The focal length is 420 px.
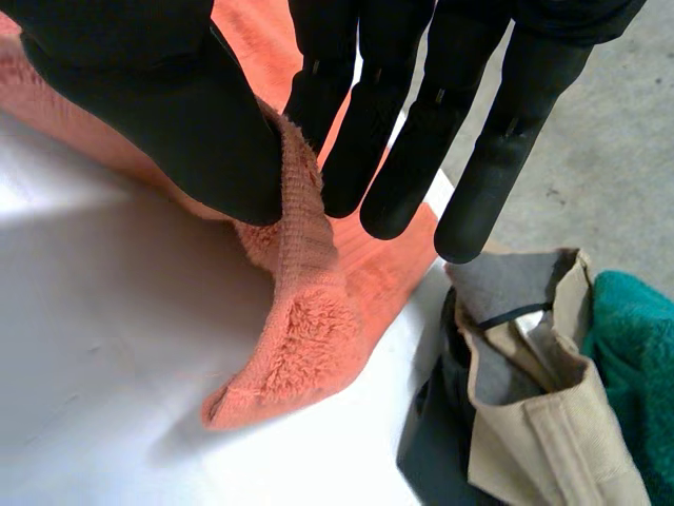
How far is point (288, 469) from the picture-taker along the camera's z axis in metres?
0.165

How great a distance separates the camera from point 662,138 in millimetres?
489

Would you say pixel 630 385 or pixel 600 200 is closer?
pixel 630 385

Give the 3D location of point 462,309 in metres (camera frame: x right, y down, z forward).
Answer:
(0.082, 0.038, 0.261)

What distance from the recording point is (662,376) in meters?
0.180

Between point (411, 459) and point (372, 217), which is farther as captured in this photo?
point (411, 459)

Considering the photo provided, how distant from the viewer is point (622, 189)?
0.521 metres

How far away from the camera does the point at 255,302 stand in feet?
0.642

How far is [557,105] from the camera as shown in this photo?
527mm

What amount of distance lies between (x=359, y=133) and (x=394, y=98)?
0.049 feet

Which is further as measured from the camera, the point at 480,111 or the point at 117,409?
the point at 480,111

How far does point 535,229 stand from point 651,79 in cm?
21.6

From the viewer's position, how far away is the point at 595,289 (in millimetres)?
293

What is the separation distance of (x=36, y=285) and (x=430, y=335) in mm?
248

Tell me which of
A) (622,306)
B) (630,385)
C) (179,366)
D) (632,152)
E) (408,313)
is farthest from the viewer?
(632,152)

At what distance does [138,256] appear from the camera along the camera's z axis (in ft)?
0.533

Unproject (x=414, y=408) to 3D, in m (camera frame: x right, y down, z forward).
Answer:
(0.049, 0.095, 0.248)

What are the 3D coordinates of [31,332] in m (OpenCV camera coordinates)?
(-0.091, 0.025, 0.123)

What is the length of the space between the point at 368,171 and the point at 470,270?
0.146 m

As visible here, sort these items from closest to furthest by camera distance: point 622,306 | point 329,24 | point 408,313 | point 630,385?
point 329,24 < point 630,385 < point 622,306 < point 408,313

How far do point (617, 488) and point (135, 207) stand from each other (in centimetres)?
22.3

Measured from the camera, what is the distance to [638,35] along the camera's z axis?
18.61 inches

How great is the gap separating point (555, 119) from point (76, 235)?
22.20 inches
